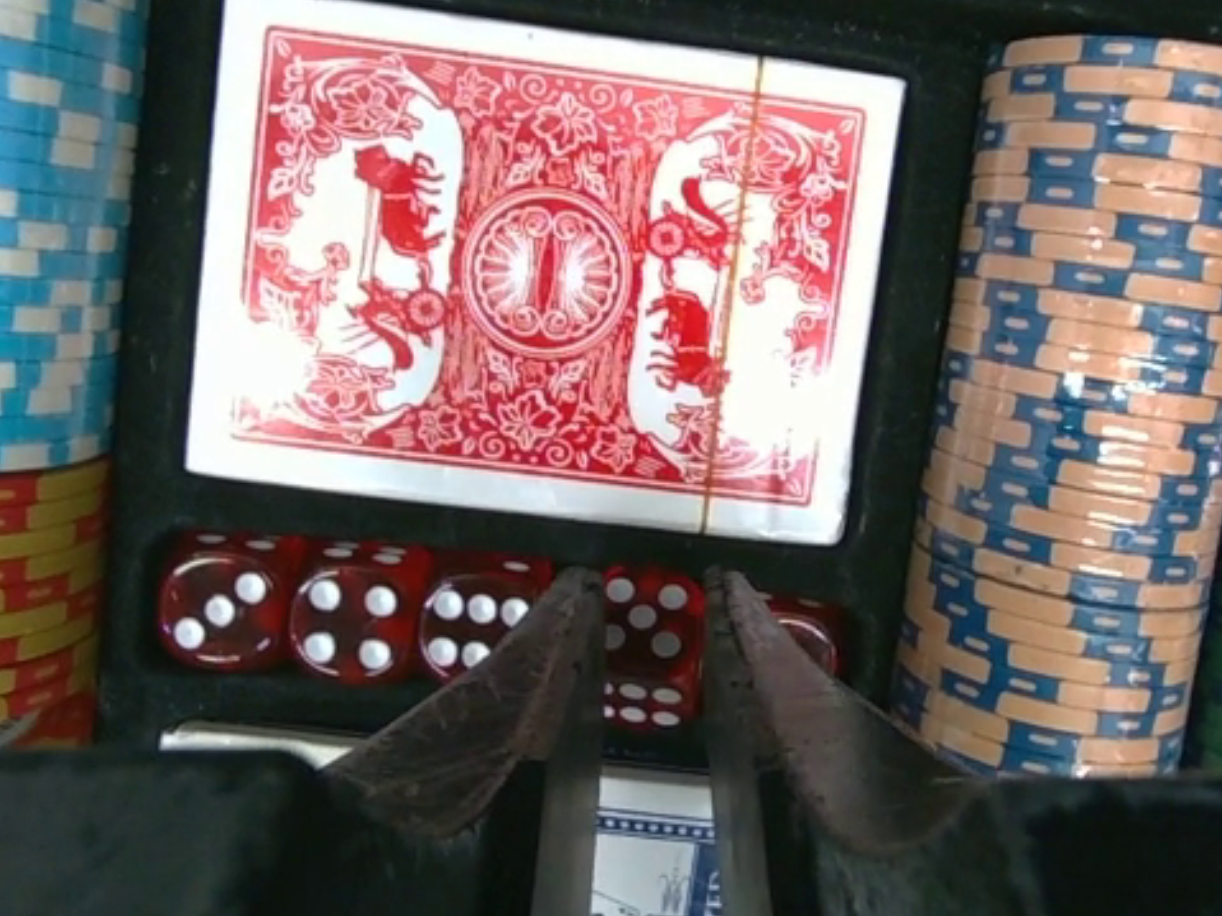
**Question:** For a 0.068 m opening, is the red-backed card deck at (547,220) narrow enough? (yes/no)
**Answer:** No

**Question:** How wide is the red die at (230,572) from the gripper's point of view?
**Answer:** Approximately 0.017 m

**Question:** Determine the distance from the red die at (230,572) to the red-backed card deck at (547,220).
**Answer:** Approximately 0.064 m

